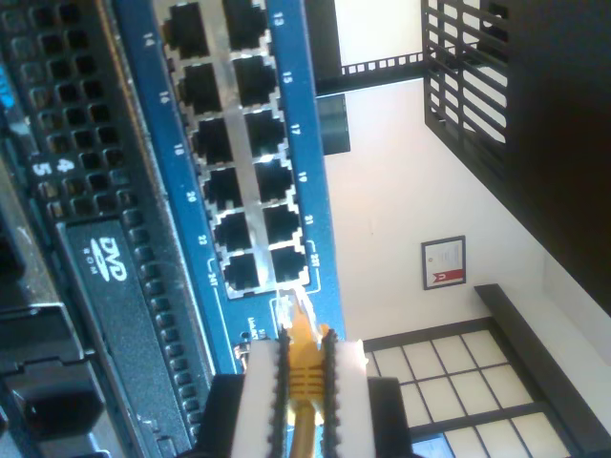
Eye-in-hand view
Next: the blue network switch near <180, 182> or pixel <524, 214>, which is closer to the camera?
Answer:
The blue network switch near <180, 182> sits closer.
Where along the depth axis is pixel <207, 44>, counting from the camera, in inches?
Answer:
Approximately 5.5 in.
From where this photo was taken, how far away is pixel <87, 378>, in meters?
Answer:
0.170 m.
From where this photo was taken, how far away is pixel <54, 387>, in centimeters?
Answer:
Estimated at 17.0 cm.
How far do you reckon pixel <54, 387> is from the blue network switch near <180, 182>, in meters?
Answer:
0.072 m
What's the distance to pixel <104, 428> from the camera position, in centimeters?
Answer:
17.5 cm.
